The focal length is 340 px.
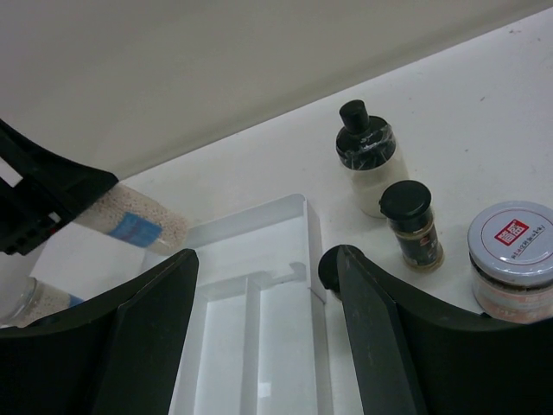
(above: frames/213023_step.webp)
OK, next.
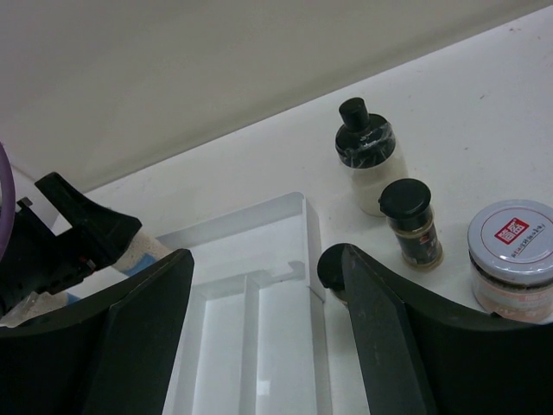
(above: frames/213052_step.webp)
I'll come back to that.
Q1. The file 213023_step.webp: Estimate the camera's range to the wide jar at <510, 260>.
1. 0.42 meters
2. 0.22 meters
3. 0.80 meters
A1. 2

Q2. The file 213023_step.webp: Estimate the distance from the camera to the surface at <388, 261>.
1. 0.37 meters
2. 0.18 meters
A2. 1

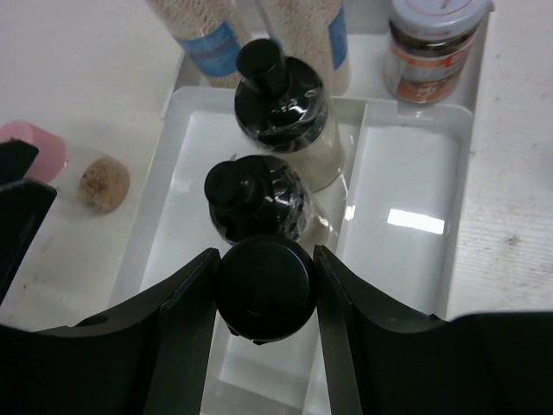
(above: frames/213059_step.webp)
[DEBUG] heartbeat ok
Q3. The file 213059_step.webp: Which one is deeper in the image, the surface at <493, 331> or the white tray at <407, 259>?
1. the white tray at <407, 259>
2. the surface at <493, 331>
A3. 1

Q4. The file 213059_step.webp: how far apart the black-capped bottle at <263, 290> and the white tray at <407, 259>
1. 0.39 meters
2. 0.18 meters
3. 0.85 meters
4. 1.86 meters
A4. 2

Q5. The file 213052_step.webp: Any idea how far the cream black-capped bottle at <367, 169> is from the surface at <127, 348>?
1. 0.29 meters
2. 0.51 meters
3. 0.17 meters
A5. 1

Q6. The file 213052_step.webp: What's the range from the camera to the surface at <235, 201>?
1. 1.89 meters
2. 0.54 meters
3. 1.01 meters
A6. 2

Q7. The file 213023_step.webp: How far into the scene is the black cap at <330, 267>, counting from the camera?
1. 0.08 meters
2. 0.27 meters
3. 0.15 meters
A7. 2

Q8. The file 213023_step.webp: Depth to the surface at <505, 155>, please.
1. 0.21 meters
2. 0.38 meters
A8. 2

